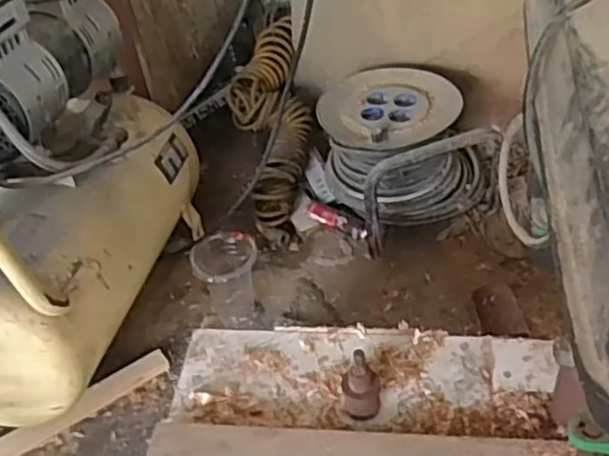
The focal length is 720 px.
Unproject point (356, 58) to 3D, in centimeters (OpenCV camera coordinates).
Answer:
(9.1, -29.8, 125.5)

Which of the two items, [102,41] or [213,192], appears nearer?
[102,41]

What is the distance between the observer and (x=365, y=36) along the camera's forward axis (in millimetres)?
1234

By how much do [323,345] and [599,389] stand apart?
453mm

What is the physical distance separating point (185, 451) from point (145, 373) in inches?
14.82

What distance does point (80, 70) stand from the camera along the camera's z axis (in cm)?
93.3

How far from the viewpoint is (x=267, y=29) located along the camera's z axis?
4.247ft

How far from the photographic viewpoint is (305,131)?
1209 millimetres

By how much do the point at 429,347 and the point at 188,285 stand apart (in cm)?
49.5

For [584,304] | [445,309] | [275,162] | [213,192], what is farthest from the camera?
[213,192]

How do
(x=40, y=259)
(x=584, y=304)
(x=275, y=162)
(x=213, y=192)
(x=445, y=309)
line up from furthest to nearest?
(x=213, y=192)
(x=275, y=162)
(x=445, y=309)
(x=40, y=259)
(x=584, y=304)

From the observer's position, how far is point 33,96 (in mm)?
830

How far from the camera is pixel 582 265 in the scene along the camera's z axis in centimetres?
32.1

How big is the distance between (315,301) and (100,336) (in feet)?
1.053

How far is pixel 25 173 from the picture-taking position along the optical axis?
0.885m

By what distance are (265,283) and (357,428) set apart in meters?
0.470

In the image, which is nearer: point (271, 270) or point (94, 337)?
point (94, 337)

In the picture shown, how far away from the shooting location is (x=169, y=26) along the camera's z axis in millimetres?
1235

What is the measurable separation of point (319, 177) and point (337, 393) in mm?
567

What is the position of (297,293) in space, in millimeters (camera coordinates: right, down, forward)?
(-11, 98, 1073)

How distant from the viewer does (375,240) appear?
40.61 inches

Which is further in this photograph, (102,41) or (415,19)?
(415,19)

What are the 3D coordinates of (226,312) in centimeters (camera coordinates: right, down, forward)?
(-11.3, 12.3, 105.5)
